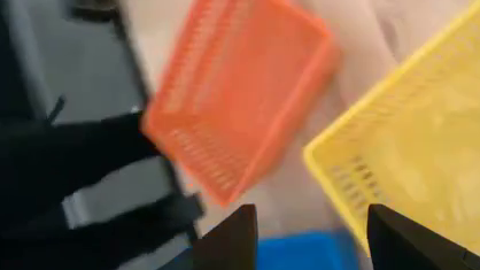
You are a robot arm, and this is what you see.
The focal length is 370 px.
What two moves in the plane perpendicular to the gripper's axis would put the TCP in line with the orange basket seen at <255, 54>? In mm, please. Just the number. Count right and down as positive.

(-33, -23)

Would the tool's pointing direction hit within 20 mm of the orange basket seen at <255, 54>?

no

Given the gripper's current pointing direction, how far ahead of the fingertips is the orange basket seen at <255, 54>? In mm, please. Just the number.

229

